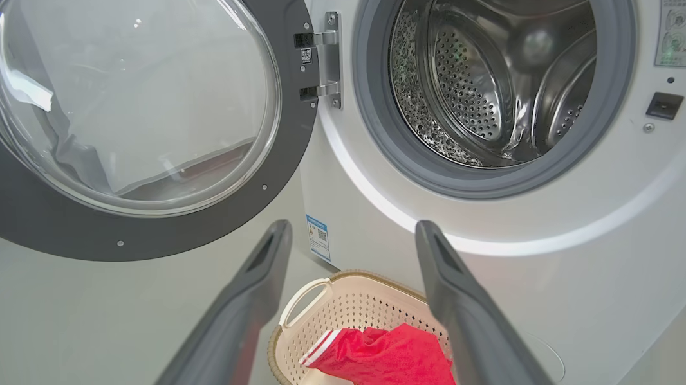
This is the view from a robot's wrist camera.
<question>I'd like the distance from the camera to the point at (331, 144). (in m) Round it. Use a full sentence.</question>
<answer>The point at (331, 144) appears at a camera distance of 0.53 m.</answer>
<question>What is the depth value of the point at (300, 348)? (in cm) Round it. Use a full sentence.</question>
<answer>Looking through the camera, the point at (300, 348) is about 47 cm away.</answer>
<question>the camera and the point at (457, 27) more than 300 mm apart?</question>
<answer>Yes</answer>
